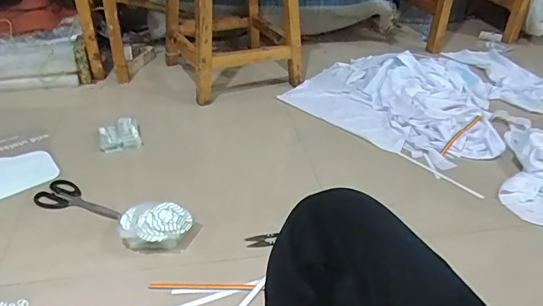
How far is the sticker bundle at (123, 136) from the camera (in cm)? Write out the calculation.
Endpoints: (98, 134), (141, 134)
True size ≈ 10.4 cm
Size in pixels = 141 - 98 = 43 px
Focal length ≈ 440 px
Distance = focal length * true size / size in pixels = 440 * 10.4 / 43 = 106.4 cm
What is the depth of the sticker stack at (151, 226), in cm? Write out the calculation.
Endpoints: (118, 225), (192, 225)
True size ≈ 13.4 cm
Size in pixels = 192 - 118 = 74 px
Distance = focal length * true size / size in pixels = 440 * 13.4 / 74 = 79.7 cm
